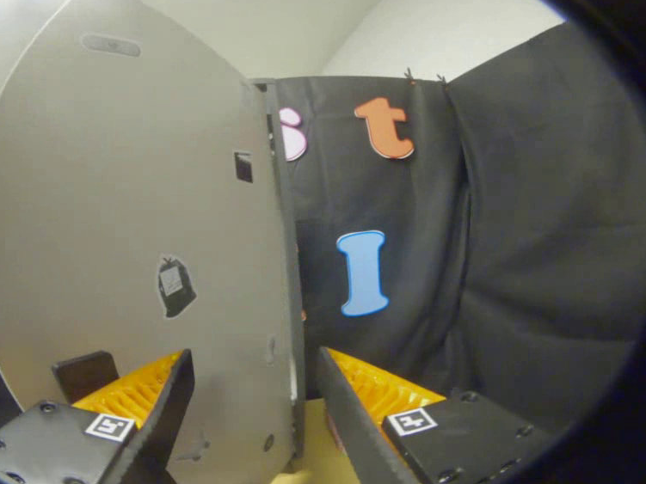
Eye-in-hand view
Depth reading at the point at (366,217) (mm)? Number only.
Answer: 899
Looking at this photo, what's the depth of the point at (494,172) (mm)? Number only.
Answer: 799
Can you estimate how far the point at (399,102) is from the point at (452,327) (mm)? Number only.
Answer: 965
